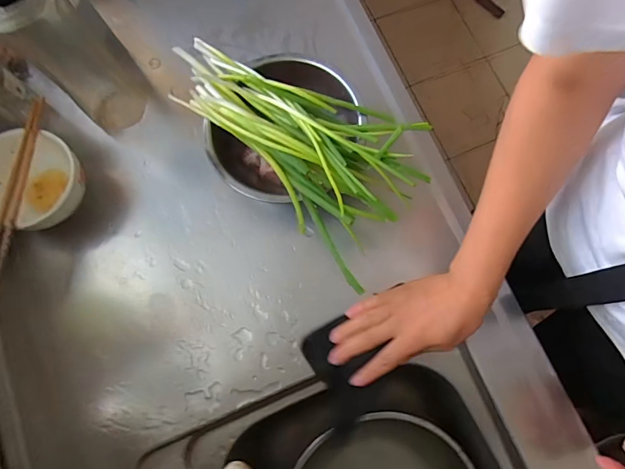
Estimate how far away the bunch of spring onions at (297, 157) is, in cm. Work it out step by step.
Opposite edges: (174, 47), (357, 238)
Physical span ≈ 29.4 cm
Apparent span = √((357 − 174)² + (238 − 47)²) = 265 px
Focal length ≈ 420 px
Distance from the camera = focal length × physical span / apparent span = 420 × 29.4 / 265 = 46.6 cm
